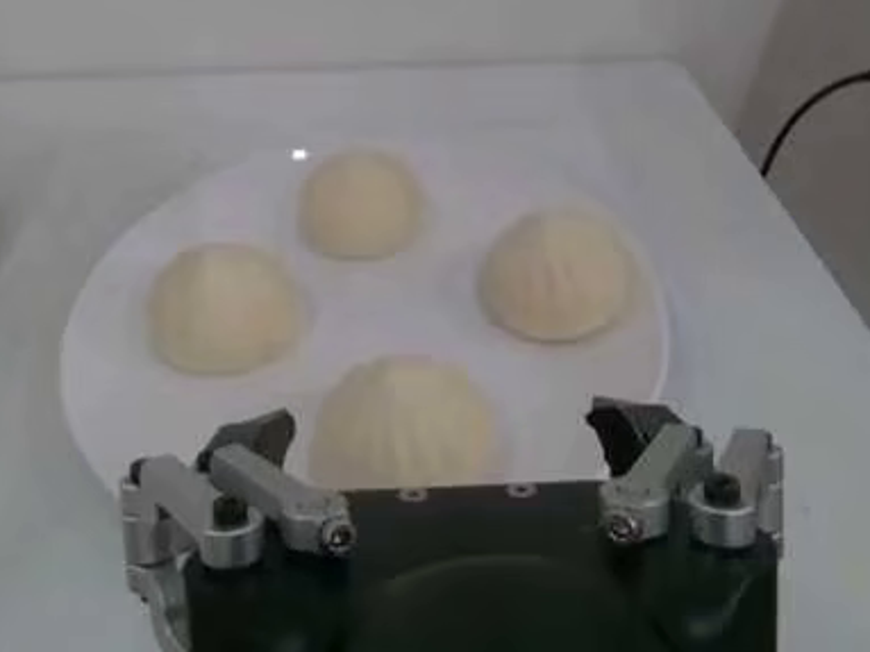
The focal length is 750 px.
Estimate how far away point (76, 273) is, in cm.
46.0
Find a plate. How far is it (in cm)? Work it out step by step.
Pixel: (398, 305)
Edges: (69, 322), (664, 307)
Size in the image = √((664 − 69)² + (322 − 307)²) = 595 px
Physical size ≈ 31.6 cm
Depth = focal length × physical size / size in the image = 750 × 31.6 / 595 = 39.8 cm
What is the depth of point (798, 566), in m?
0.301
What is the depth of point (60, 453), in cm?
34.7
